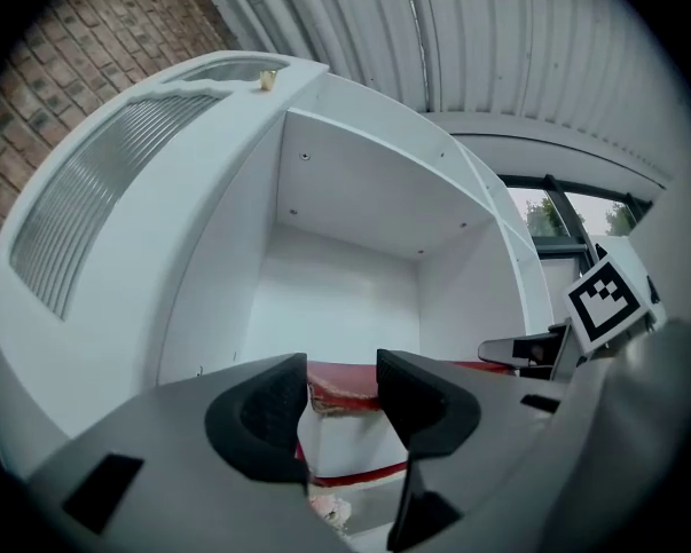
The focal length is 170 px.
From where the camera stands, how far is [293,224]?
360 mm

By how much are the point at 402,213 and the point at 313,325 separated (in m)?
0.276

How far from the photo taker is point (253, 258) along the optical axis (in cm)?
24.1

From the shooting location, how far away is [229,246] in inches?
5.25

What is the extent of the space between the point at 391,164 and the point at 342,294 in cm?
26.4

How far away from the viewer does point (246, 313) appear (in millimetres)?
266

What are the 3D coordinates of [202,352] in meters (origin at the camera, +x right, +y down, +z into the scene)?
(-0.111, 0.060, 0.106)

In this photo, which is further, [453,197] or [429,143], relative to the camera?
[429,143]

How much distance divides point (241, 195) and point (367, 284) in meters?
0.322

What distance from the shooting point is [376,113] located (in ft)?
1.179

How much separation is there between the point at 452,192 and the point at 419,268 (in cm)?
25.3

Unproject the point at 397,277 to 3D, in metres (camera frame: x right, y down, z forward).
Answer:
(0.133, 0.003, 0.438)

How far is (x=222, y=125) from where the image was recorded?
91 millimetres

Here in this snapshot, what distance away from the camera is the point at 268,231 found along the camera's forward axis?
30.9 centimetres

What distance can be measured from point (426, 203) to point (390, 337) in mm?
293

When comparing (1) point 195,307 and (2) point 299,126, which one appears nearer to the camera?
(1) point 195,307

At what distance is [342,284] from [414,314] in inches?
8.12

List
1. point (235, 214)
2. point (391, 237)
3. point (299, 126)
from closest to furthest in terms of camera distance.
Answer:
point (235, 214), point (299, 126), point (391, 237)

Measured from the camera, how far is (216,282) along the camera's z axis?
119 mm

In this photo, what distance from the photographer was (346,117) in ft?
1.210

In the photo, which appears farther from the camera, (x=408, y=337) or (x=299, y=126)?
(x=408, y=337)

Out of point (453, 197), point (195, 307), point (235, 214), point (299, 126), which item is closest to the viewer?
point (195, 307)

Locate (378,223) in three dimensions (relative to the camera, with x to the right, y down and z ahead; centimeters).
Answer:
(6.8, -10.7, 34.0)
